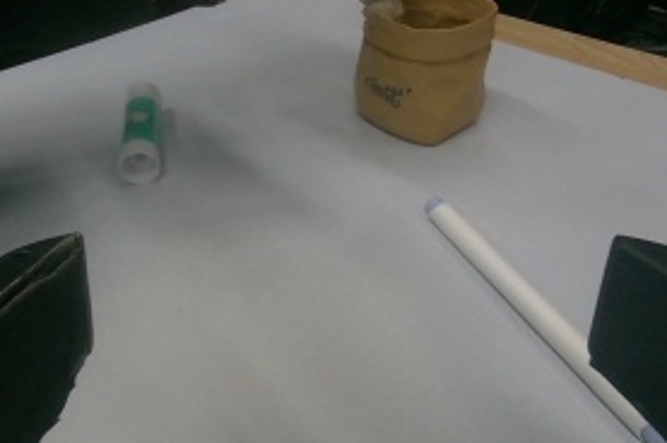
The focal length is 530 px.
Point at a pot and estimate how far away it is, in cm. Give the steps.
Location: (425, 56)
Opposite edges: (361, 41), (487, 61)
Apparent size = √((487 - 361)² + (61 - 41)²) = 128 px
Actual size ≈ 7.6 cm
Depth = focal length × actual size / apparent size = 530 × 7.6 / 128 = 31.5 cm
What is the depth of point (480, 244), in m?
0.251
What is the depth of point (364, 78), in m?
0.338
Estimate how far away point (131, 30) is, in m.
0.539
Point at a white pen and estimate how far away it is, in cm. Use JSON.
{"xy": [535, 309], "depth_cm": 22.2}
